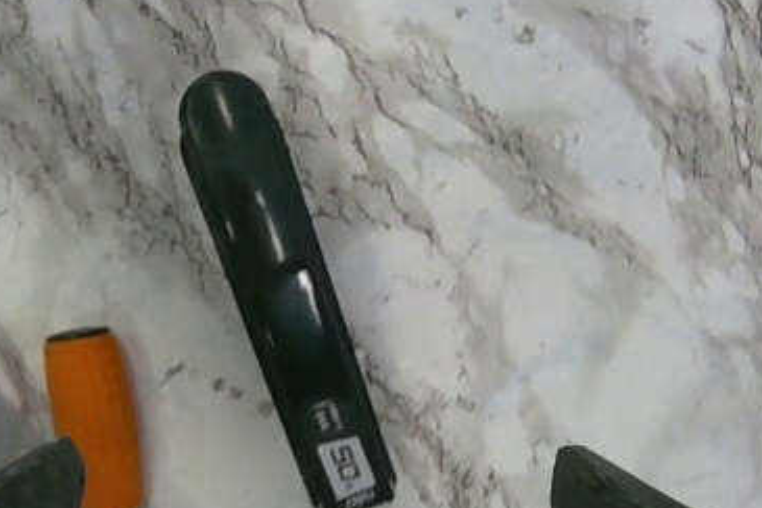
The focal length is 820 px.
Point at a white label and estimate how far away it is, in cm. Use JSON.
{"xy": [345, 460], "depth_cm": 26.3}
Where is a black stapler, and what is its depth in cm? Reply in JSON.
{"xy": [234, 147], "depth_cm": 23.9}
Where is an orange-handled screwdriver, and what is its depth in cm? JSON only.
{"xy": [90, 391], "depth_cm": 26.7}
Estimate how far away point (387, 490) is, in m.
0.268
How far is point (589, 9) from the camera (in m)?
0.303
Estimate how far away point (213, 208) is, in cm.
24.3
